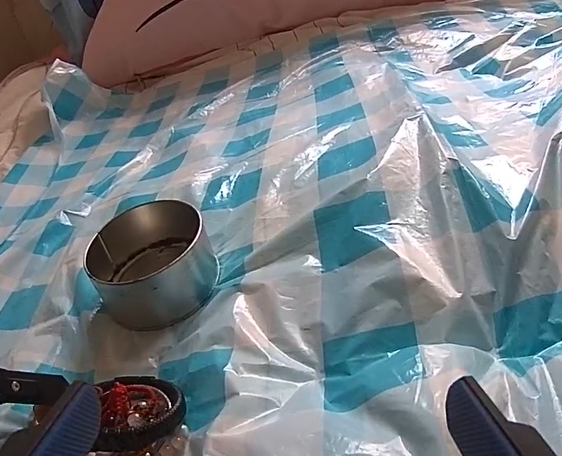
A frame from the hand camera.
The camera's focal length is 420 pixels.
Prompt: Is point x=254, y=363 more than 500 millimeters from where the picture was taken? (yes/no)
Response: No.

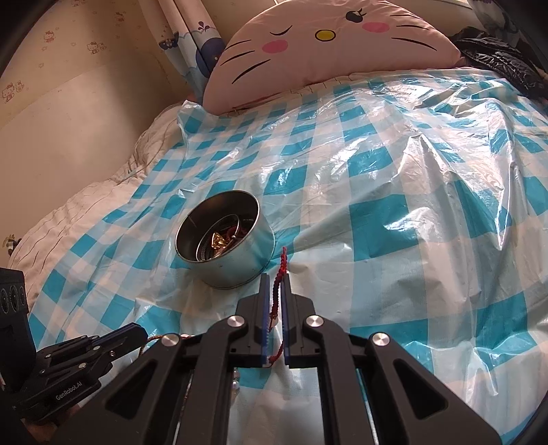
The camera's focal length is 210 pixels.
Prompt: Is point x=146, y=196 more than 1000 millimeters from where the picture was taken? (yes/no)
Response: No.

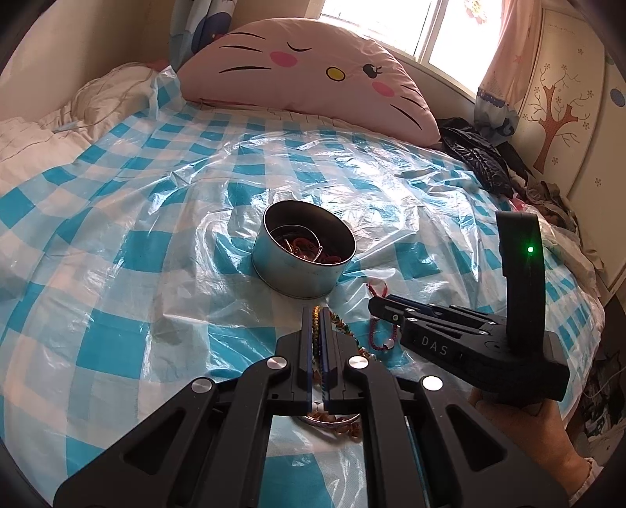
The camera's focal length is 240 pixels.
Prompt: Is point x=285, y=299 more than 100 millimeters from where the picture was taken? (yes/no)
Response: Yes.

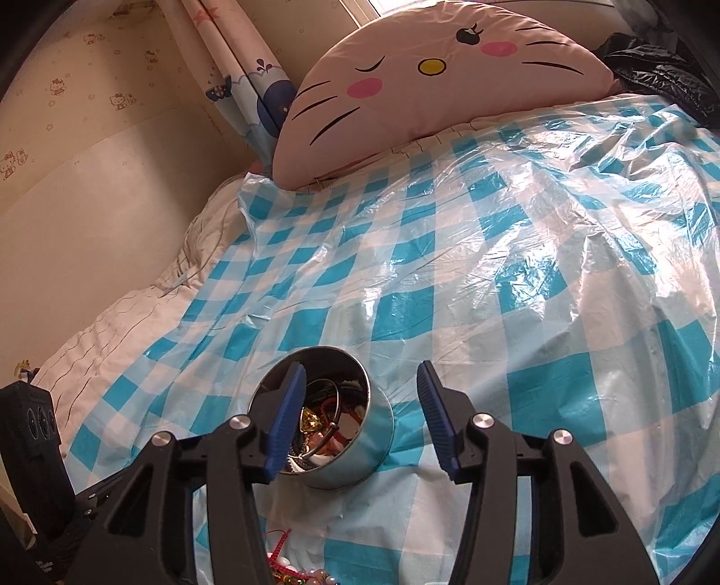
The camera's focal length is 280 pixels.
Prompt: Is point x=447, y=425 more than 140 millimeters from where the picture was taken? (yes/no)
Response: No.

